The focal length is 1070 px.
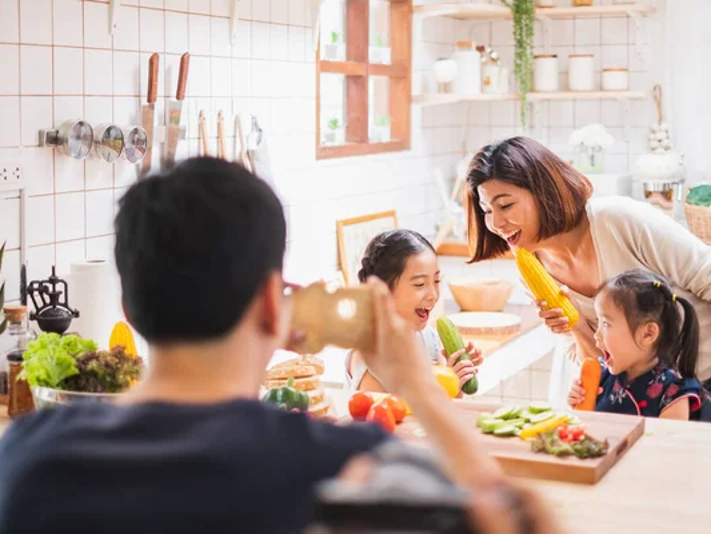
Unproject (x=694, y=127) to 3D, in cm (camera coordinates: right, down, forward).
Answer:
(152, -62, 478)

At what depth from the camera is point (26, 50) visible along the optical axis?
252 cm

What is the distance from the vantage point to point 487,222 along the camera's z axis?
8.98ft

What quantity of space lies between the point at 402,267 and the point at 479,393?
1027 mm

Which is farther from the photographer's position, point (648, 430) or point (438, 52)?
point (438, 52)

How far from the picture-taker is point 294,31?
366 cm

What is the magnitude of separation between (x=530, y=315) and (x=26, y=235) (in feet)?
7.30

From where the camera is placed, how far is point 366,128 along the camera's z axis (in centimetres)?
437

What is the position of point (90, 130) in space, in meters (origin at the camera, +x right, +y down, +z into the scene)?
(-0.66, -0.34, 2.68)

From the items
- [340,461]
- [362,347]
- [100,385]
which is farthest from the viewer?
[100,385]

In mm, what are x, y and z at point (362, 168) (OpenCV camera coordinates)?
(26, -385, 4215)

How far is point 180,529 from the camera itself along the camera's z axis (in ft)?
2.76

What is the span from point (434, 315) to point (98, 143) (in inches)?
66.6

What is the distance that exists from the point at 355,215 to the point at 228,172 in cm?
320

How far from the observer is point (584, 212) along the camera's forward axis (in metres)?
2.71

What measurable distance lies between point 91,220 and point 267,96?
952 mm

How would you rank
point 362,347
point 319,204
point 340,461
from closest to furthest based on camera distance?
point 340,461 → point 362,347 → point 319,204

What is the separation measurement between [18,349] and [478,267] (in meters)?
2.65

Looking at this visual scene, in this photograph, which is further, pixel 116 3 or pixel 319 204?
pixel 319 204

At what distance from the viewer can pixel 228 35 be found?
3287mm

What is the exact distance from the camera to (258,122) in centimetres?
342

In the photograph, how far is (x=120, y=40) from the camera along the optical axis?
2818 millimetres

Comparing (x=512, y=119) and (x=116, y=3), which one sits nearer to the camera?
(x=116, y=3)
